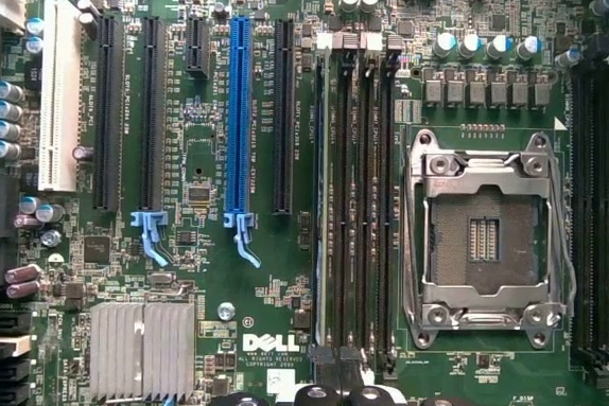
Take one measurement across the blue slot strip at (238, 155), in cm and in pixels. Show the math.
Real size ≈ 10.8 cm
Edge pixels: (233, 18), (242, 257)
Size in pixels = √((242 − 233)² + (257 − 18)²) = 239 px
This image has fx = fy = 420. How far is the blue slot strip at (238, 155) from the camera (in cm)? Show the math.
Depth = focal length × real size ÷ size in pixels = 420 × 10.8 ÷ 239 = 19.0 cm
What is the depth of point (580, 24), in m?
0.204
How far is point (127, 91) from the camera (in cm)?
19.8
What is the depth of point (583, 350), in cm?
19.5
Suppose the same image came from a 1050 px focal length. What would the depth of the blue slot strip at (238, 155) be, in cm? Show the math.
Depth = focal length × real size ÷ size in pixels = 1050 × 10.8 ÷ 239 = 47.4 cm
